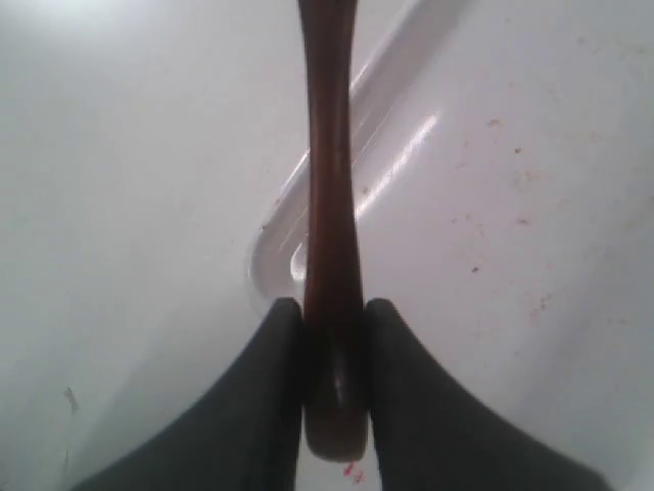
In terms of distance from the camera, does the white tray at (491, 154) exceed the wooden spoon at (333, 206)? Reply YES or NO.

YES

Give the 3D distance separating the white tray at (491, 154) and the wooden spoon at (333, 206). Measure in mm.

142mm or so.

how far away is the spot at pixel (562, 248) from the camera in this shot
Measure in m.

The spot at pixel (562, 248) sits about 0.210m away.

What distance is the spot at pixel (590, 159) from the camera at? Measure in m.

Close to 0.214m.

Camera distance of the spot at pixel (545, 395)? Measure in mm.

It's 201mm away.

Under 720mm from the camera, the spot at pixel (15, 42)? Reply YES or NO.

YES

